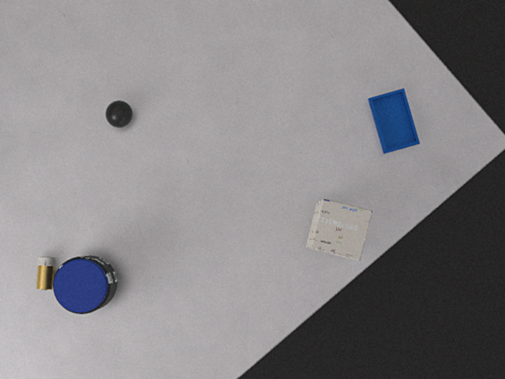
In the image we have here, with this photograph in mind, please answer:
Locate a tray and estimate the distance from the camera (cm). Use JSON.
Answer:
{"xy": [394, 121], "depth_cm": 214.1}

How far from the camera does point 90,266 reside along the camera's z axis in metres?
2.003

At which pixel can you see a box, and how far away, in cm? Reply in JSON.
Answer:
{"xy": [338, 229], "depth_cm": 193.3}

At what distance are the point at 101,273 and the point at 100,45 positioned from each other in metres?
0.379

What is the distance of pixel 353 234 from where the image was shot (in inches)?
76.09

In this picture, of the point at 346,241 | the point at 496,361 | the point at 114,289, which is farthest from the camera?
the point at 496,361

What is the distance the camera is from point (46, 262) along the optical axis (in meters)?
2.108

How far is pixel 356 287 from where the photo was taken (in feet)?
9.488

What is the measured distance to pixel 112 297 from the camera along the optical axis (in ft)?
6.911

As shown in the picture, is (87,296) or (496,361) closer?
(87,296)

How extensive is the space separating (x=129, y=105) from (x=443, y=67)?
0.497 metres

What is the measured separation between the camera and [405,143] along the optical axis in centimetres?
213.9

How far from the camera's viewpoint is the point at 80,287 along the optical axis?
200.2cm

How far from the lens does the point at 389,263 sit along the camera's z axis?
289.4cm

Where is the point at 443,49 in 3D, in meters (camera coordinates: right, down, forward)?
(0.409, -0.300, 2.911)

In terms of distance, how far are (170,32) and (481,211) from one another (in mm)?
1015

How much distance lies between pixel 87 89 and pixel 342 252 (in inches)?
19.91

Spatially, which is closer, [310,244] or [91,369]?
[310,244]

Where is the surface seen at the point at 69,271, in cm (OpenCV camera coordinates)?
(-26.9, 12.0, 200.2)
